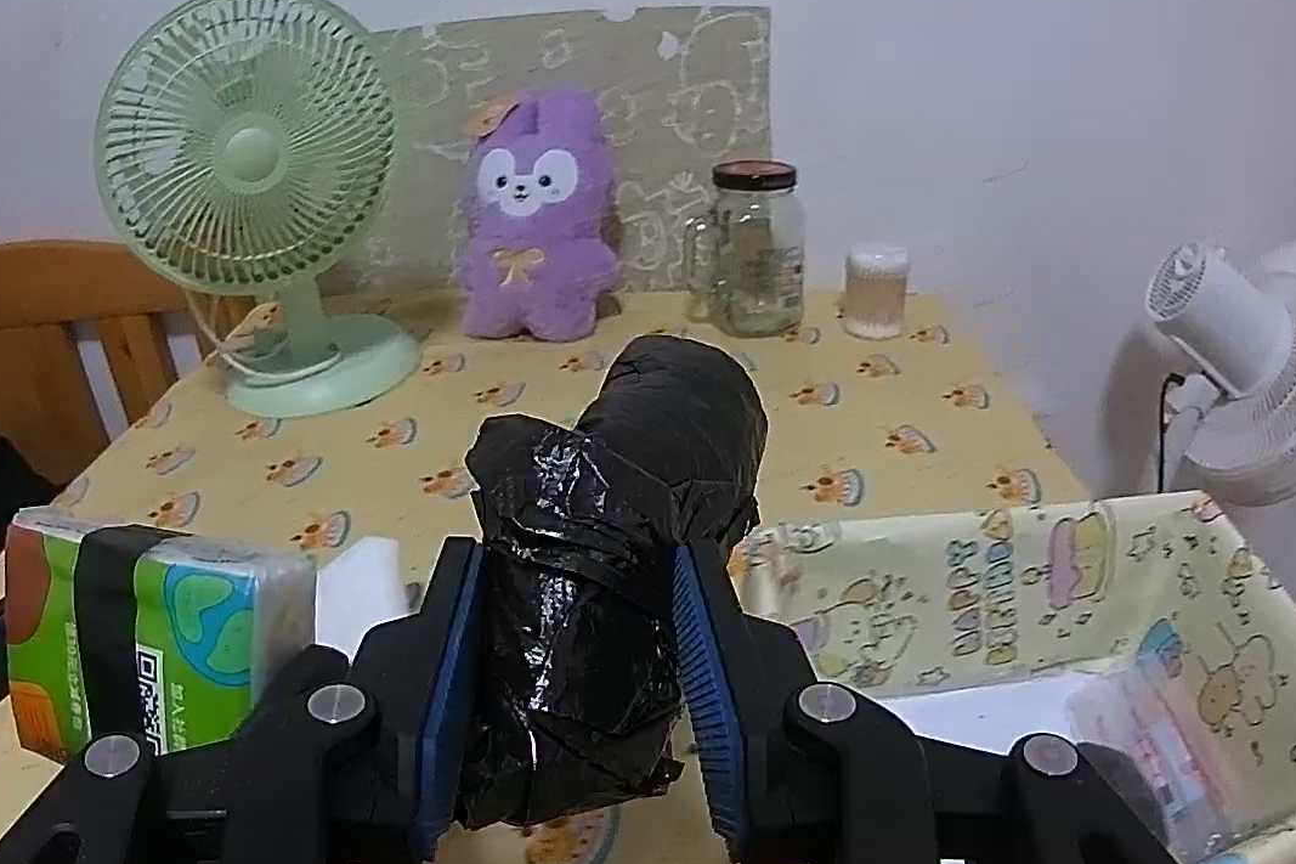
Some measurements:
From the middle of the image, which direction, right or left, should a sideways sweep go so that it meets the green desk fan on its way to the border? left
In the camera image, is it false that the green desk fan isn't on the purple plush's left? yes
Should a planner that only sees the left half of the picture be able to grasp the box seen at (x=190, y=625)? yes
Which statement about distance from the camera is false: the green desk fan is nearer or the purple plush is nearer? the purple plush is nearer
